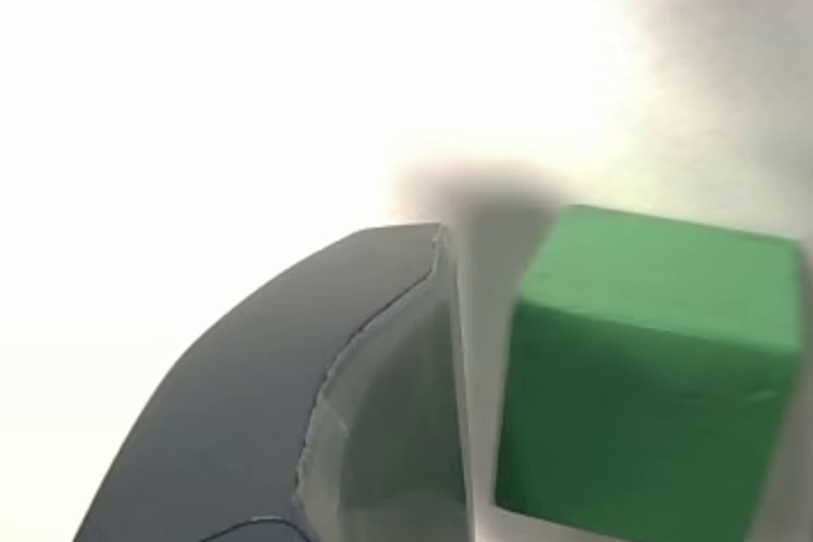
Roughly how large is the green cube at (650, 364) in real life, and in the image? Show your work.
True size ~ 5.2 cm
Opposite edges: (610, 533), (684, 222)
Size in pixels = sqrt((684 - 610)**2 + (533 - 222)**2) = 320 px
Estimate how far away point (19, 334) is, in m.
0.22
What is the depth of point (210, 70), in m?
0.17
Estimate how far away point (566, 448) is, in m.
0.14
